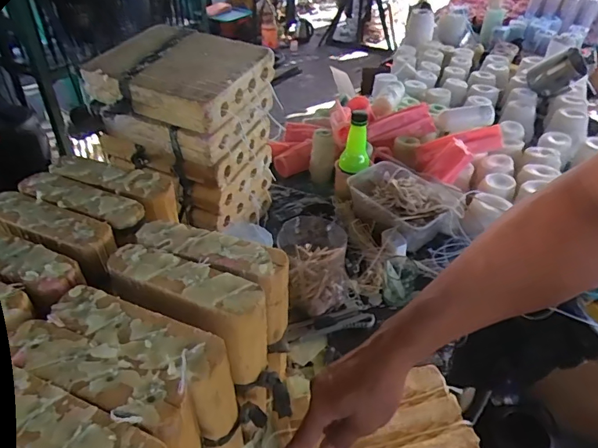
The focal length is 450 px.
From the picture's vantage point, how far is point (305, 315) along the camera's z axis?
0.646 meters

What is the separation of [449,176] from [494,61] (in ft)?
2.544

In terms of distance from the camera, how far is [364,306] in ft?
2.234

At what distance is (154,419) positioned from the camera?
0.321m

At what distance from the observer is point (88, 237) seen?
0.479m

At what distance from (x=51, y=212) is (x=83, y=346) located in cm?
21.1

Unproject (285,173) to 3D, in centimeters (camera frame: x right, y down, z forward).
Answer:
(-3.0, -11.6, 103.2)

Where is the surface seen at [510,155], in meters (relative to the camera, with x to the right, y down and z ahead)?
(0.436, -0.142, 0.933)

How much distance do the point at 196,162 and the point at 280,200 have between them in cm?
25.5

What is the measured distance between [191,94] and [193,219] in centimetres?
21.4

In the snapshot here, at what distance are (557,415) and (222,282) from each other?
1208 millimetres

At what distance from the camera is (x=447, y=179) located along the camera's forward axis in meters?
0.828

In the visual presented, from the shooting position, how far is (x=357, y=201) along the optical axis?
794 millimetres

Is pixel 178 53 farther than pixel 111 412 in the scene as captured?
Yes

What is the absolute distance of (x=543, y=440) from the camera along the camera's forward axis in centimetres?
118.9

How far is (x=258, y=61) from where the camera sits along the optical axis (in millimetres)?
673

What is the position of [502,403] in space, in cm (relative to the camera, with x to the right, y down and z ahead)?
(56.3, 49.7, 124.9)

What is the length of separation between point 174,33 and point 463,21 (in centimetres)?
145.9

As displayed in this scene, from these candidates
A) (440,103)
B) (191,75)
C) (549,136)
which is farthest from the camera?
(440,103)

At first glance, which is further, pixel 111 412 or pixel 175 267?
pixel 175 267

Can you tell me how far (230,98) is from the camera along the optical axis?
61.8 cm

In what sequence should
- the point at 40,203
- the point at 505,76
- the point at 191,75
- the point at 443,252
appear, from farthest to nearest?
the point at 505,76, the point at 443,252, the point at 191,75, the point at 40,203

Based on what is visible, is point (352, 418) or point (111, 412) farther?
point (352, 418)
